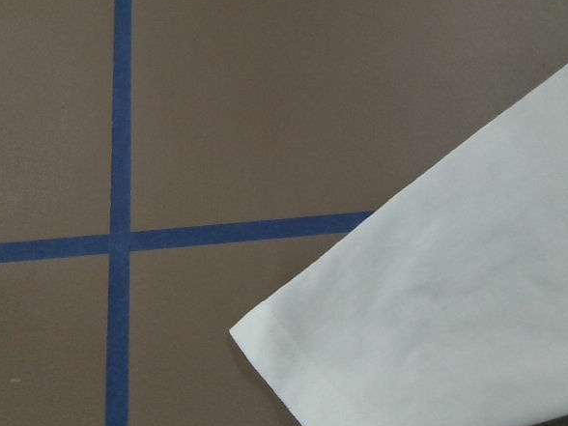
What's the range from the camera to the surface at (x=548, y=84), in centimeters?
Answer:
24.9
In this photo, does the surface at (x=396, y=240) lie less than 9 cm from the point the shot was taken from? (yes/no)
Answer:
No.
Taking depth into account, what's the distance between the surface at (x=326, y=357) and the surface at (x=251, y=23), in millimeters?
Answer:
189
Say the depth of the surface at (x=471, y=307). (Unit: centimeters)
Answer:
20.9
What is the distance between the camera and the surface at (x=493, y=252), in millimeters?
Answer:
218
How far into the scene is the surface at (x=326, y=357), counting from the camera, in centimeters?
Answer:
20.3
